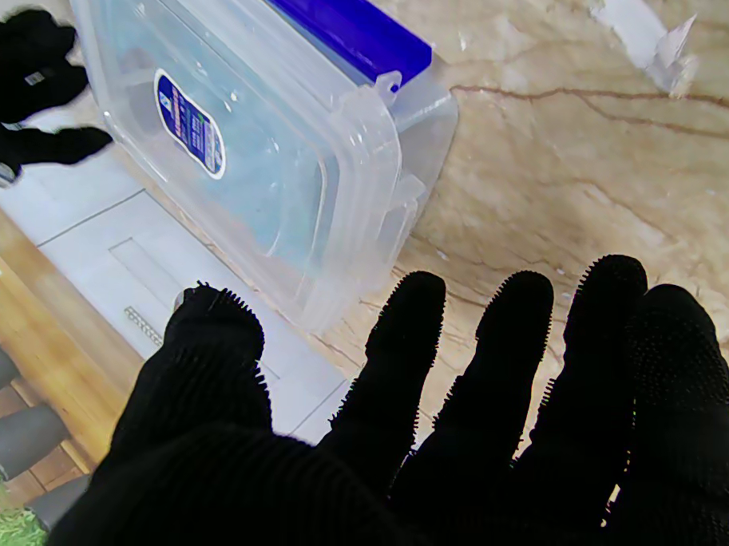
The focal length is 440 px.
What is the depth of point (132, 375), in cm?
41.7
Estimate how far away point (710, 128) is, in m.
0.149
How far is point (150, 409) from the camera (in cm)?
7.1
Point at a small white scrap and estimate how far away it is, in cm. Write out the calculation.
Position in the image: (653, 45)
Endpoints: (592, 10), (698, 62)
Apparent size = √((698 - 592)² + (62 - 10)²) = 118 px
Physical size ≈ 4.0 cm
Distance from the camera = focal length · physical size / apparent size = 440 · 4.0 / 118 = 14.9 cm
